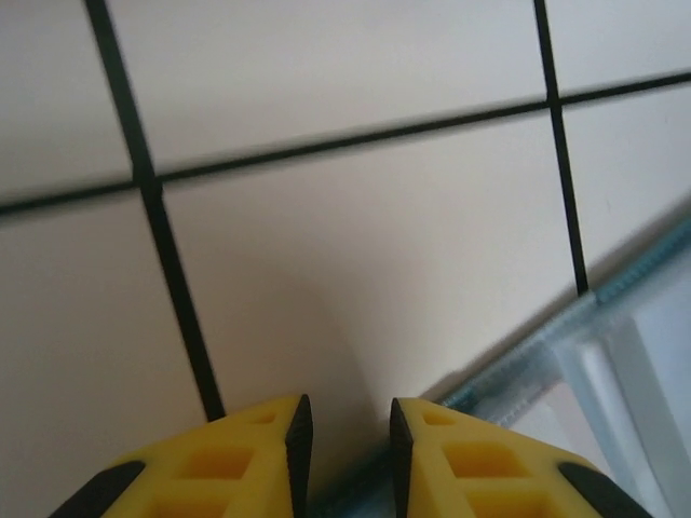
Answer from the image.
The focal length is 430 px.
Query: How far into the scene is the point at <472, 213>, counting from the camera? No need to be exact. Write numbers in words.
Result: one hundred four millimetres
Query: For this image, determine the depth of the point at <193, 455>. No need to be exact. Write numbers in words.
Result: sixty-eight millimetres
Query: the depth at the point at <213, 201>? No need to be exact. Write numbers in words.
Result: eighty-six millimetres
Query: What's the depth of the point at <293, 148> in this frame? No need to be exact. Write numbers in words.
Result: ninety millimetres
